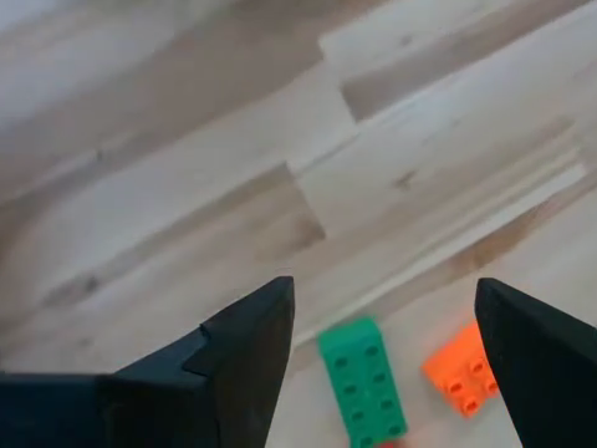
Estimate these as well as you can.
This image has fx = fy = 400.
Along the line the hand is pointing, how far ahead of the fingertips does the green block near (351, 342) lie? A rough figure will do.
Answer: Around 8cm forward.
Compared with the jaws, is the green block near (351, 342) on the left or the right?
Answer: Left for the green block near (351, 342).
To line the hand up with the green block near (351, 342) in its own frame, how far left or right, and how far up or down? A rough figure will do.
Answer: Move the gripper 1cm left and 7cm down.
